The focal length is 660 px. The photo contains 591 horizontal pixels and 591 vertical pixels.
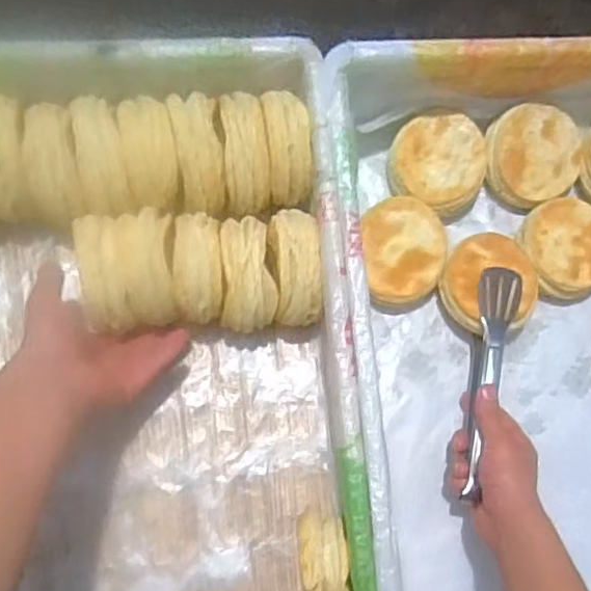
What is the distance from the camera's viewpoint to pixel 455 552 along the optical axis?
25.28 inches

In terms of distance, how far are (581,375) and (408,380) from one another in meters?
0.20

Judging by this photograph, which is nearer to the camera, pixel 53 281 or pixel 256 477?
pixel 53 281

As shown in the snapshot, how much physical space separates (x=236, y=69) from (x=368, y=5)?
47.57 inches

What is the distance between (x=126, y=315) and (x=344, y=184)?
8.81 inches

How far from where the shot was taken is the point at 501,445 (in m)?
0.57

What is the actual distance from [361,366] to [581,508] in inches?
12.48

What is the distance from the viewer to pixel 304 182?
643 mm

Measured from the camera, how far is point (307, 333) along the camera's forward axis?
26.91 inches

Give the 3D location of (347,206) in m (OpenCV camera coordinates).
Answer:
(0.049, -0.068, 0.602)

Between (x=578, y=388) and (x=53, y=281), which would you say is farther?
(x=578, y=388)

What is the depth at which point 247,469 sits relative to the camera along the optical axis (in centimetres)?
65.4

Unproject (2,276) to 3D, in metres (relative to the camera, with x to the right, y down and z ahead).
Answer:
(-0.277, -0.006, 0.694)

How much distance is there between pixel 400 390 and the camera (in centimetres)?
68.1

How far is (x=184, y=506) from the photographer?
2.117ft

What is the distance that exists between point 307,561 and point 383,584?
0.07 m

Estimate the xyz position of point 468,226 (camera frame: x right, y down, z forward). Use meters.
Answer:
(0.189, -0.065, 0.722)

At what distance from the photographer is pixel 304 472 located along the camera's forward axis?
0.65 metres

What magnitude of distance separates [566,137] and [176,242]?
1.344 ft

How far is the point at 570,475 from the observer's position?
26.29 inches
